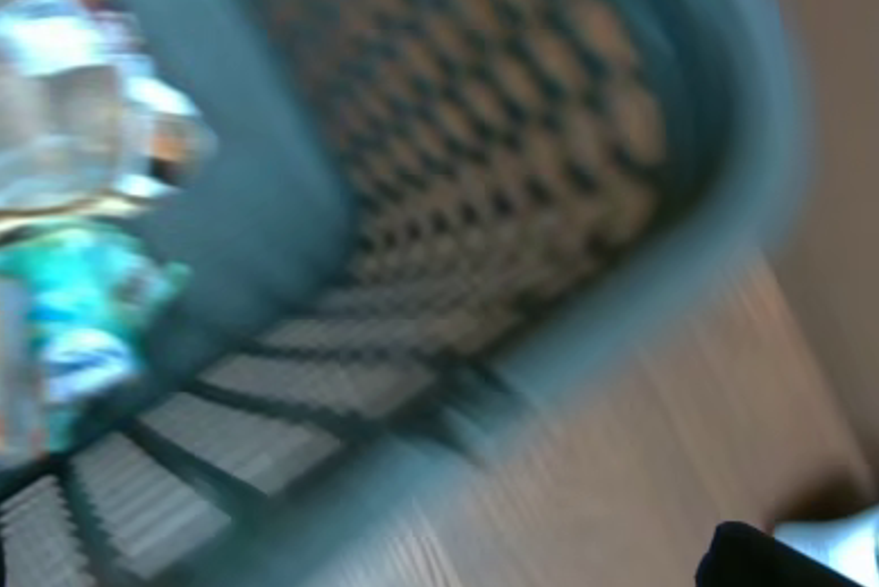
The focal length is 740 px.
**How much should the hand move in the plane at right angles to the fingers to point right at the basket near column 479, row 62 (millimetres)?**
Pointing the fingers straight at the basket calls for a shift of 57 millimetres right and 24 millimetres up.

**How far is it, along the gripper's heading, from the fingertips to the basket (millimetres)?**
Depth-wise, along the approach, the basket lies in front of the fingers by 247 millimetres.

